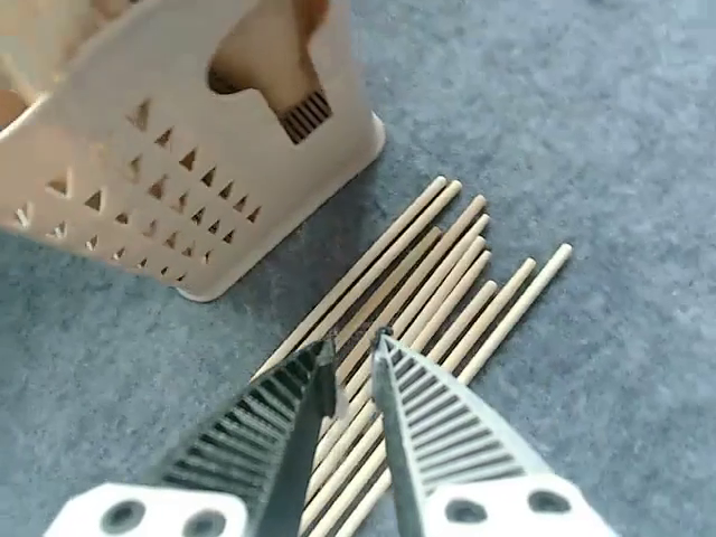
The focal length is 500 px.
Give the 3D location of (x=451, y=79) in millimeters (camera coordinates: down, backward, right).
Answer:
(-104, -281, 51)

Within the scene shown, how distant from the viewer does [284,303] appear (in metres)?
0.268

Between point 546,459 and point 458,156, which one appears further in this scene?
point 458,156

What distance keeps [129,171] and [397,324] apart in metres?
0.137

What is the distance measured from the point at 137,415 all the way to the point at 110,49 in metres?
0.201

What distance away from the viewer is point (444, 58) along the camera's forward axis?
0.285m

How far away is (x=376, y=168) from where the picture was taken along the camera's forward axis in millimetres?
277

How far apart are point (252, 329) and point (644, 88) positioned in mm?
236

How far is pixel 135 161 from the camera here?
0.168 m

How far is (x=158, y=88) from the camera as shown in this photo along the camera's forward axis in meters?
0.152

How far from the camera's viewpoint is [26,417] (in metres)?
0.285

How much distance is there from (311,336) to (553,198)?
13.9 centimetres

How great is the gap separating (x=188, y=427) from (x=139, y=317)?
0.069 metres

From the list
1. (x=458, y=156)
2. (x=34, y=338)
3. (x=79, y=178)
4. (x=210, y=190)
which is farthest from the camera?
(x=34, y=338)

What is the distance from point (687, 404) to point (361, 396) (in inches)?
5.56

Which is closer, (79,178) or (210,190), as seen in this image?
(79,178)

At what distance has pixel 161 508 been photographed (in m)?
0.072

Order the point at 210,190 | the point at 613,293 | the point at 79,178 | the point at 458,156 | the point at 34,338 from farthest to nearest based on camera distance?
the point at 34,338 > the point at 458,156 > the point at 613,293 > the point at 210,190 > the point at 79,178

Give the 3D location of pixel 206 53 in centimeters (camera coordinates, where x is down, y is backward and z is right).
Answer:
(-6.5, -15.3, -4.6)

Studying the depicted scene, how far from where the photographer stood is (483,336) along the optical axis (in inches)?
9.48

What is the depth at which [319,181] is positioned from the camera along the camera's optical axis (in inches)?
10.36

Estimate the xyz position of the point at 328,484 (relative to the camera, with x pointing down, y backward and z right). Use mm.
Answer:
(102, -238, -14)
